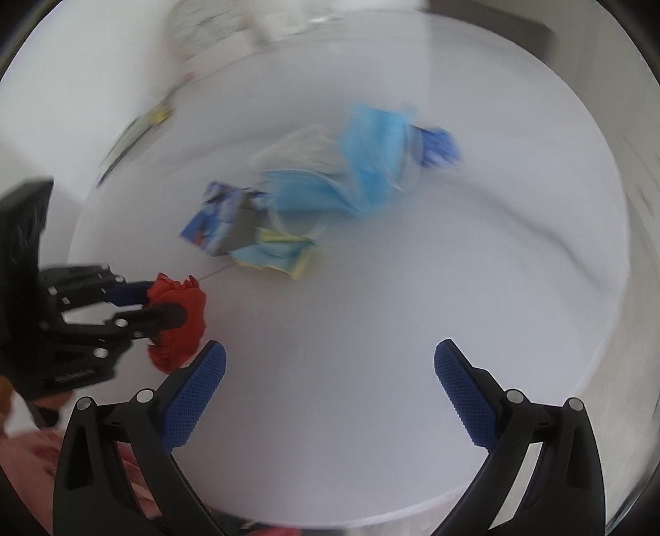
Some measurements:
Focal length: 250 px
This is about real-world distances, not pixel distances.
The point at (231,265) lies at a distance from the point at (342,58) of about 39.8 centimeters.
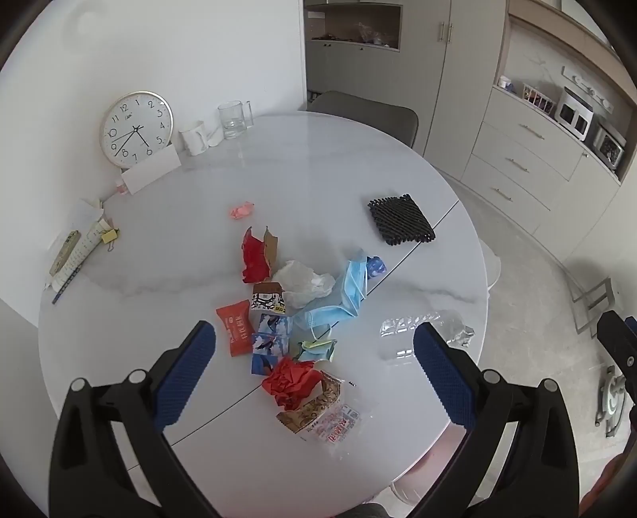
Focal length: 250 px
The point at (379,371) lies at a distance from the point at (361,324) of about 7.8 centimeters.
